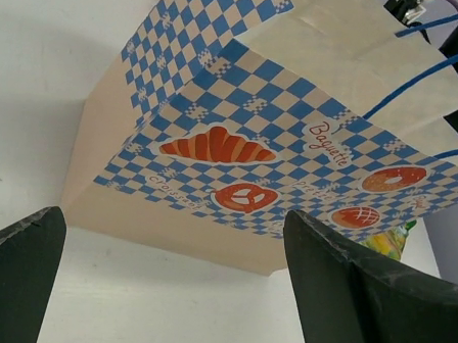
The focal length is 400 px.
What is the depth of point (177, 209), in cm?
34.8
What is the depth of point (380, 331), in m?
0.07
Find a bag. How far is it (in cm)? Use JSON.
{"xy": [225, 123], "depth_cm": 23.9}
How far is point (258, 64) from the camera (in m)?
0.20
